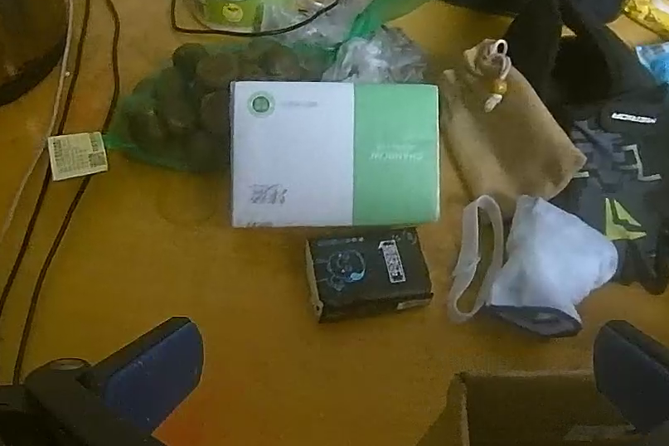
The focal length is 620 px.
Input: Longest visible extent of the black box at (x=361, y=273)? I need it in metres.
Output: 0.072 m
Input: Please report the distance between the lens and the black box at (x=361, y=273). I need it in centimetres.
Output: 36.0 cm
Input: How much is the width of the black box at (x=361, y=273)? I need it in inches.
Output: 2.0 in
